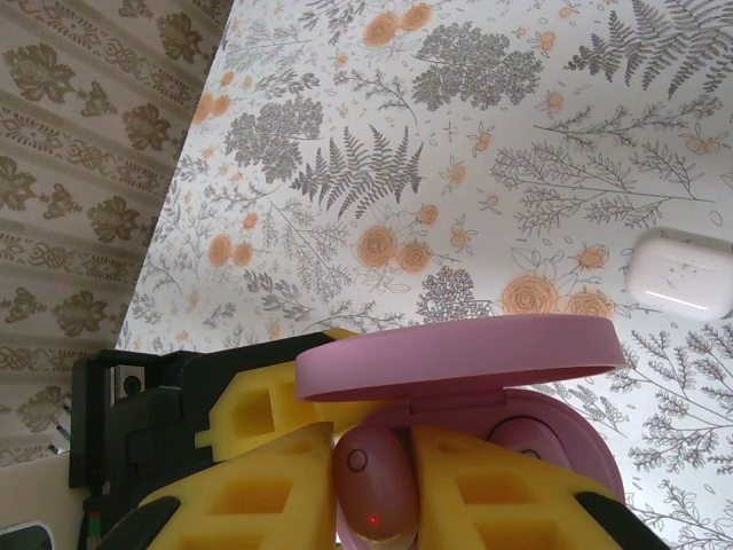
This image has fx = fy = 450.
the white charging case at <682, 273> / the flowered table cover at <458, 138> distance	8.2 inches
the flowered table cover at <458, 138> range from camera	15.7 inches
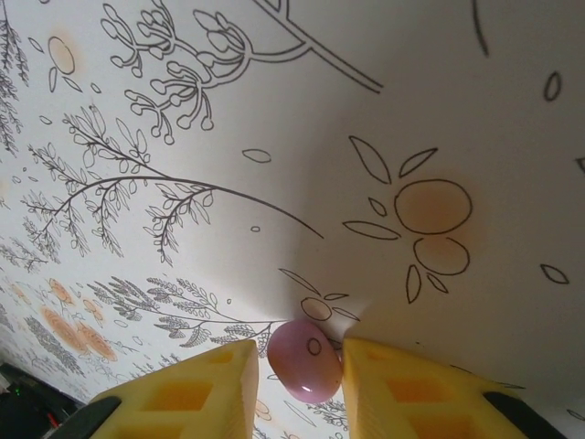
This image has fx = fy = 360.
the surface at <29, 418> / the pink earbud at <306, 361> distance	19.1 inches
the pink earbud at <306, 361> range from camera	3.5 inches
